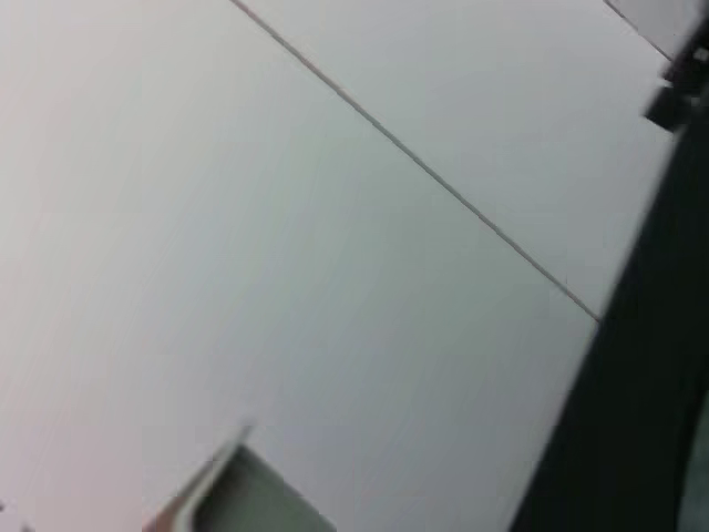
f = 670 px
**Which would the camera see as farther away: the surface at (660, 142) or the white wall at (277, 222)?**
That would be the surface at (660, 142).

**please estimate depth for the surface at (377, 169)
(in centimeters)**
The camera is 52.4 cm from the surface at (377, 169).

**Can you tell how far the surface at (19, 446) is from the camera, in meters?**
About 0.364 m.

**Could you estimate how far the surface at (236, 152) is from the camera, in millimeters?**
Roughly 476 mm.

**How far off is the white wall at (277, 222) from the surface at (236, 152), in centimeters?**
Close to 5.8 cm.

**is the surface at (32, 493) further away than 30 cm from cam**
yes

